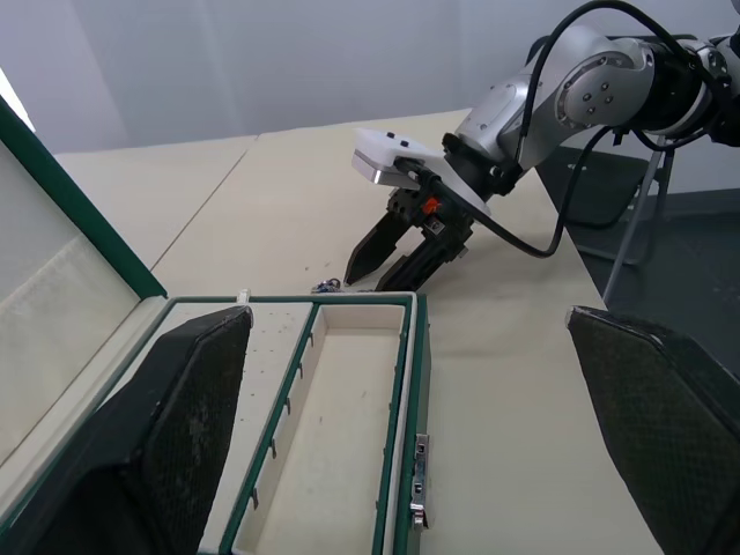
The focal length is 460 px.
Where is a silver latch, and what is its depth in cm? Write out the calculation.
Location: (420, 496)
Edges: (419, 434), (421, 528)
Size in pixels = sqrt((421 - 419)^2 + (528 - 434)^2) = 94 px
Real size: about 3.7 cm
Distance from the camera = focal length * real size / size in pixels = 460 * 3.7 / 94 = 18.1 cm
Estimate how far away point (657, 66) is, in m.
0.284
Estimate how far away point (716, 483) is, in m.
0.060
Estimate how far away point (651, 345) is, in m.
0.073
